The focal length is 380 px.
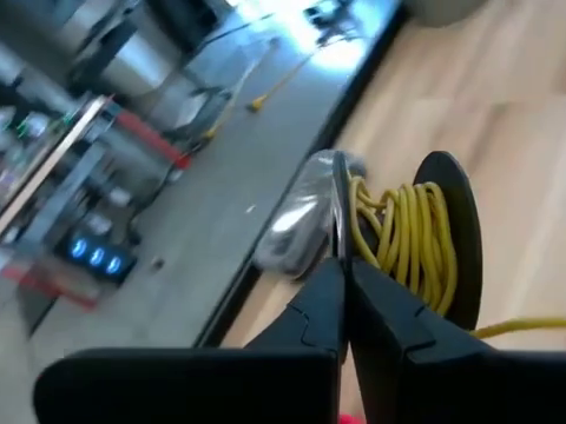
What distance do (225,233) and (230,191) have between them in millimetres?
364

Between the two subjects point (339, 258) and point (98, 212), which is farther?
point (98, 212)

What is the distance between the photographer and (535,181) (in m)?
0.30

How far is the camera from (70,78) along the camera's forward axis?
10.396 ft

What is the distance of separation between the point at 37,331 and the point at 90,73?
2.12 m

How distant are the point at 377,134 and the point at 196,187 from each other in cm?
250.0

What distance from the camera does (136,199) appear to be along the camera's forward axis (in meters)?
3.46

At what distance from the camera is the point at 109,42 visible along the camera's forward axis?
308.8cm

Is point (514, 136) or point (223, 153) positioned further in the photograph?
point (223, 153)

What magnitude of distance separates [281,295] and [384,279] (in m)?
0.35

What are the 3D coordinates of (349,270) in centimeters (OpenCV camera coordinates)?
(1.7, 1.5, 9.5)

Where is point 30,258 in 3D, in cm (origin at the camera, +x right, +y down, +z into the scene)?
(-177.3, 32.8, 275.4)

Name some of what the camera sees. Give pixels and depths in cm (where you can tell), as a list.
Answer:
- cord (565, 324)
- small black spool (455, 240): 11.8 cm

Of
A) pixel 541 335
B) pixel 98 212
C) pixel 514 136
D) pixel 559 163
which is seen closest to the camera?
pixel 541 335

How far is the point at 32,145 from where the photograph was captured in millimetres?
2883

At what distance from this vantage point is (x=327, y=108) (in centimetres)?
232.4

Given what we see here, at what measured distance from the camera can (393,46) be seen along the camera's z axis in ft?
1.85

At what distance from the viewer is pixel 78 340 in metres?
2.61
